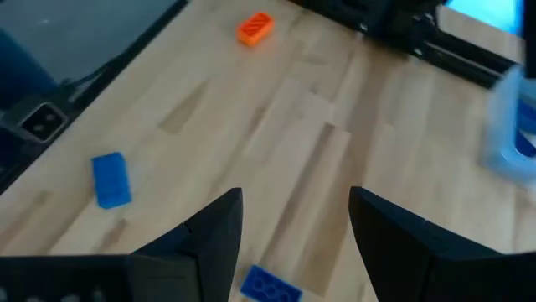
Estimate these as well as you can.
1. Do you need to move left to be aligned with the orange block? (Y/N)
Y
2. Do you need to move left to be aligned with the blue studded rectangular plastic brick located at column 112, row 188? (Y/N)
Y
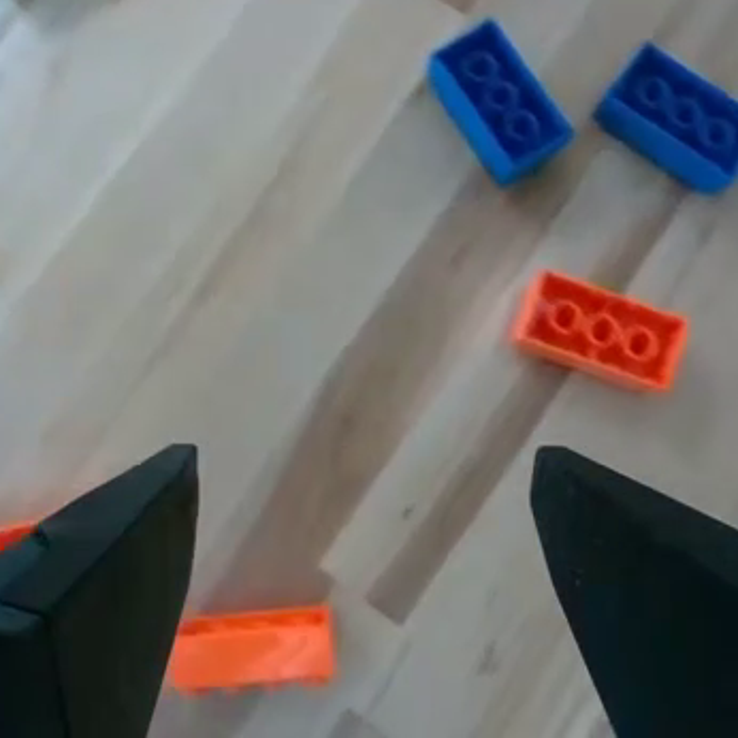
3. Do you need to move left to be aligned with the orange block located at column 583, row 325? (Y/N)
N
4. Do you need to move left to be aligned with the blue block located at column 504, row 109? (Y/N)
N
